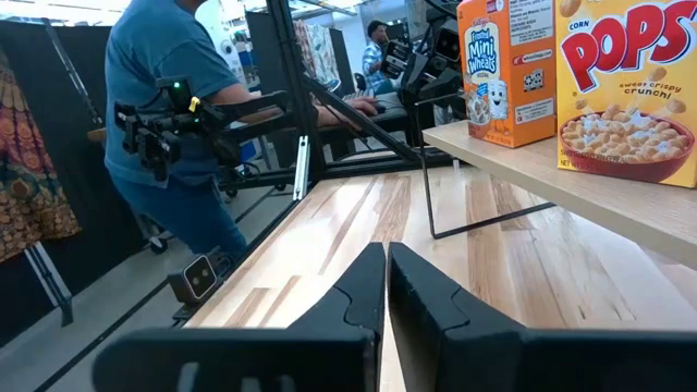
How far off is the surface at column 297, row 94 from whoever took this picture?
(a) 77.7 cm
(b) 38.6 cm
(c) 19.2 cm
(a)
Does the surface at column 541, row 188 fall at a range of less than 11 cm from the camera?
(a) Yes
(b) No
(b)
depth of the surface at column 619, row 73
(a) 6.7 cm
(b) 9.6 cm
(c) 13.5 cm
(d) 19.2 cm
(d)
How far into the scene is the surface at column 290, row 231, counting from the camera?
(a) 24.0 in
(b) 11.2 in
(a)
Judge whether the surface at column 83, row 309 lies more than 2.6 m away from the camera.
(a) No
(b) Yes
(a)
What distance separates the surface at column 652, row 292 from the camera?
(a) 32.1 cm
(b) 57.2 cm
(a)
